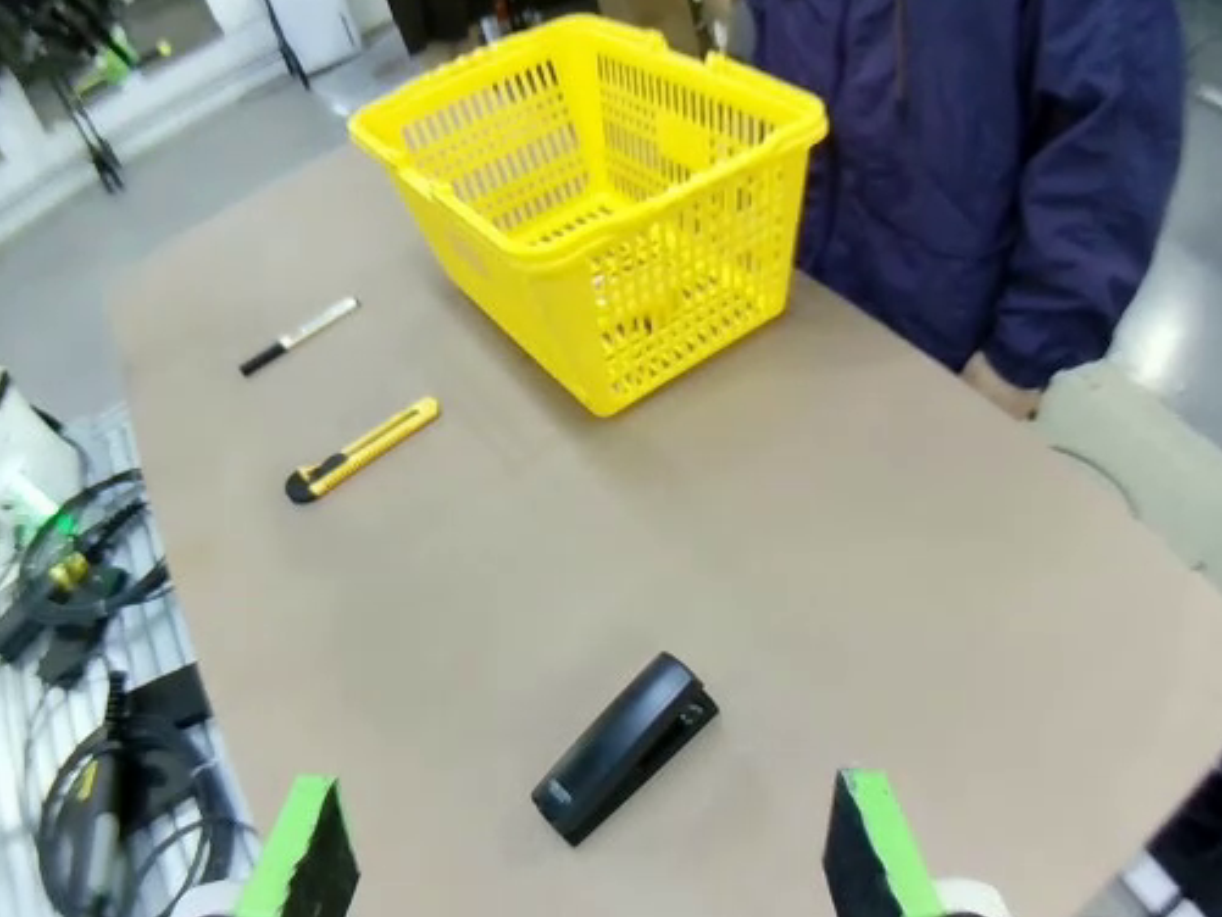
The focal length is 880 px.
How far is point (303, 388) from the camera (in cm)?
79.5
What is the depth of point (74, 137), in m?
3.450
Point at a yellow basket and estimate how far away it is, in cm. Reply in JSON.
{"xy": [601, 184], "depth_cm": 85.8}
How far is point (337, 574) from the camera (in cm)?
64.6
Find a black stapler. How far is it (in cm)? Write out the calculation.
Position in the image: (659, 713)
Edge pixels: (550, 823), (694, 678)
Apparent span = sqrt((694 - 550)^2 + (823 - 678)^2) = 204 px
True span ≈ 11.3 cm
Depth = focal length * true span / apparent span = 880 * 11.3 / 204 = 48.7 cm
